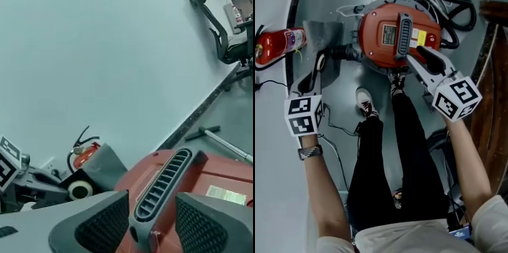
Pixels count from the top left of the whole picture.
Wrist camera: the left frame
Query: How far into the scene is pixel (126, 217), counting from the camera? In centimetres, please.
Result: 10.0
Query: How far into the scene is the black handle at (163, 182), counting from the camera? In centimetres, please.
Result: 13.9
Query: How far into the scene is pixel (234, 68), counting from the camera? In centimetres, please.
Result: 143.2
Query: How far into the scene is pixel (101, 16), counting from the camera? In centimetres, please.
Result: 62.9
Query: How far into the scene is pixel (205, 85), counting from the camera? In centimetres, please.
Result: 109.1
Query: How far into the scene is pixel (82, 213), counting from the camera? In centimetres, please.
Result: 7.3
